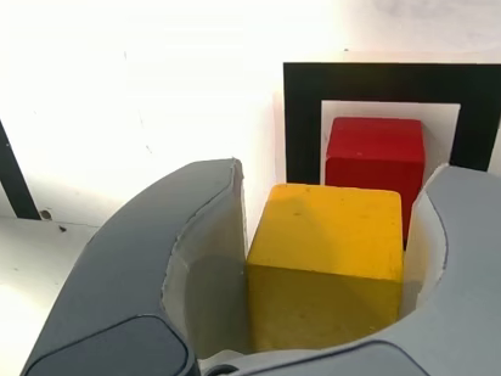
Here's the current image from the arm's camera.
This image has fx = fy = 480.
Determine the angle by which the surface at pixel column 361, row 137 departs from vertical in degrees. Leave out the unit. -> 0
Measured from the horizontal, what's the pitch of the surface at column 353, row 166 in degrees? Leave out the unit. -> 3
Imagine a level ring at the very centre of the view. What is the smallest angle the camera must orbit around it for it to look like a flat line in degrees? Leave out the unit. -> 54
